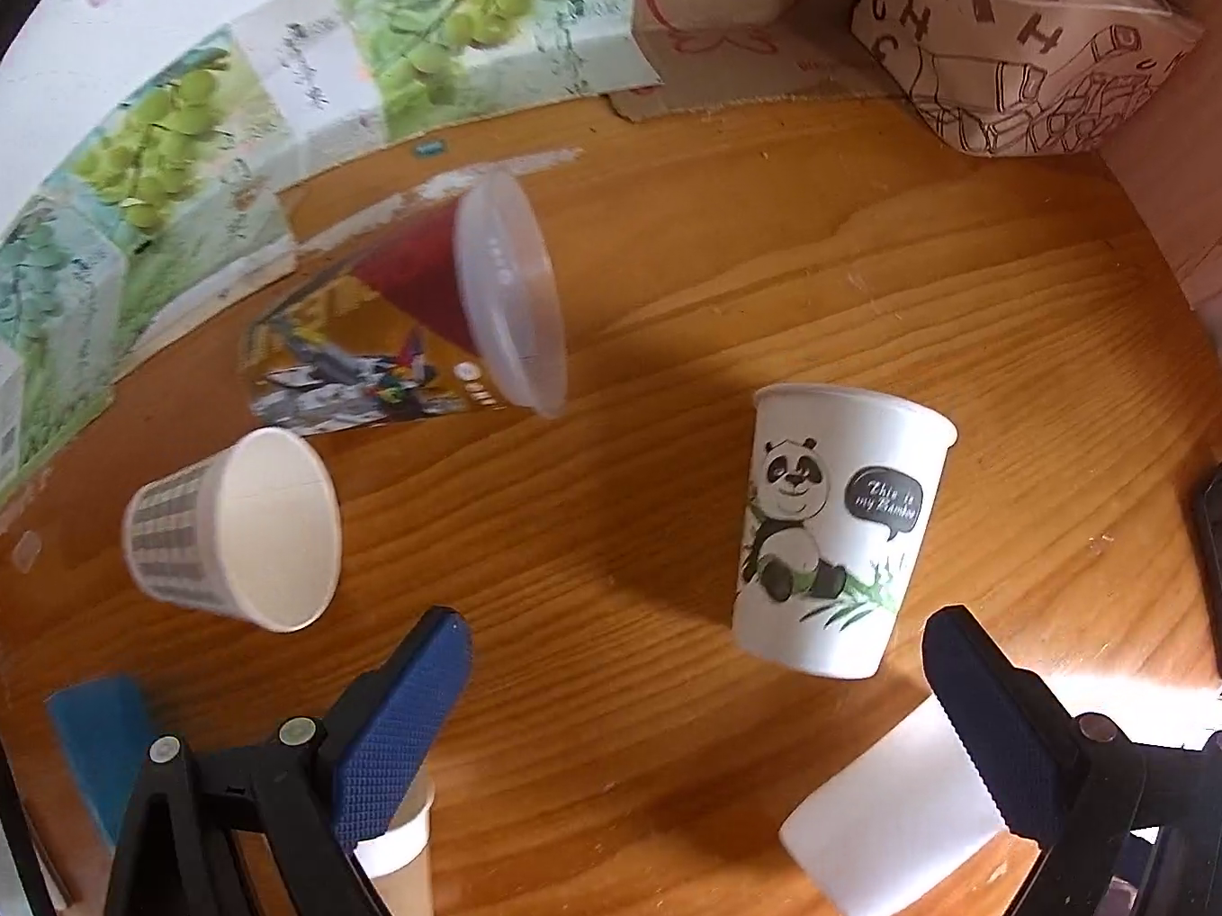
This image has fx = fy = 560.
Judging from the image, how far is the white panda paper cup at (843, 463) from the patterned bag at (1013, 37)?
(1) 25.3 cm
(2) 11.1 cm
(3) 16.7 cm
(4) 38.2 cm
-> (1)
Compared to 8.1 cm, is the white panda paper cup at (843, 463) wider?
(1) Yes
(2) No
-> (2)
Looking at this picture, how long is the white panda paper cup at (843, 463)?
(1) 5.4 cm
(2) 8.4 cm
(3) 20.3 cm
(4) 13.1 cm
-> (2)
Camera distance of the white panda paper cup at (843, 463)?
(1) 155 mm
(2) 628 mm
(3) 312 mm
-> (1)
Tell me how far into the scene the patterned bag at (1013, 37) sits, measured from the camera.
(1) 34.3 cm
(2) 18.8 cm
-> (2)
